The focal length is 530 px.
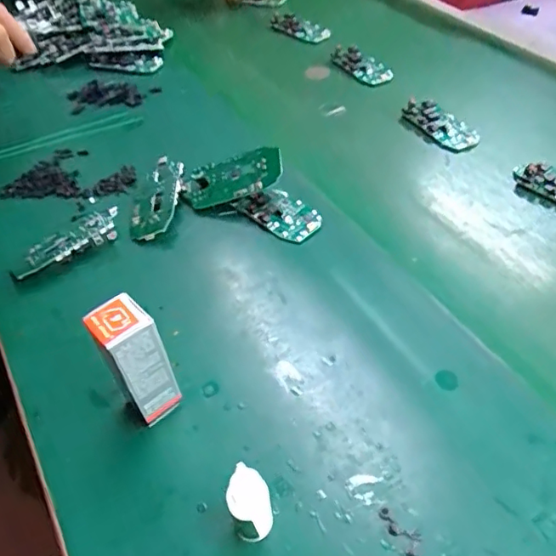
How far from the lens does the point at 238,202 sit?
48.0 cm

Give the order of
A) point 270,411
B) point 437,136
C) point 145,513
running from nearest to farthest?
point 145,513 < point 270,411 < point 437,136

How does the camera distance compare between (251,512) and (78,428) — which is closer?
(251,512)

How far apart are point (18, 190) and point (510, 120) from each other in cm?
53.1

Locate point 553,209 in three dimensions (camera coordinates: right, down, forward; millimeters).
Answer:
(257, -64, 498)

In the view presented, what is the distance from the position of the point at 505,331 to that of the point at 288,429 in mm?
181

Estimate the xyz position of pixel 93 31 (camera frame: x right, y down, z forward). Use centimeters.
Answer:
(-24.5, -32.6, 70.7)

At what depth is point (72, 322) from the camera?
41.2cm

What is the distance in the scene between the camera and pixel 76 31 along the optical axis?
27.67 inches

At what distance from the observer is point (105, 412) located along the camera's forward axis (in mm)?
366

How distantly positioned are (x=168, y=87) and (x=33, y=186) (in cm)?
21.3

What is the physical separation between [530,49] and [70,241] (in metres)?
0.657

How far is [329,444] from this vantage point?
13.25 inches

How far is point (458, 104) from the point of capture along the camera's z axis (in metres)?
0.621

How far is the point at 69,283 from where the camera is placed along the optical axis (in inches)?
17.27

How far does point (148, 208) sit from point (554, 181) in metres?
0.382

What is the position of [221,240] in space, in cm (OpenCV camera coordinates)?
(-4.9, -3.3, 46.1)

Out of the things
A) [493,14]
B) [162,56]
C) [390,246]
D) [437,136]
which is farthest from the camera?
[493,14]

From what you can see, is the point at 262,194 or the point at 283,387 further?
the point at 262,194

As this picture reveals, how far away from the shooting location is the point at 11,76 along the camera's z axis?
68.5 cm

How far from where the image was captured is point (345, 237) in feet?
1.525

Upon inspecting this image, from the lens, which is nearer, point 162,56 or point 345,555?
point 345,555

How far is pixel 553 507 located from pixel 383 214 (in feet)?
0.876
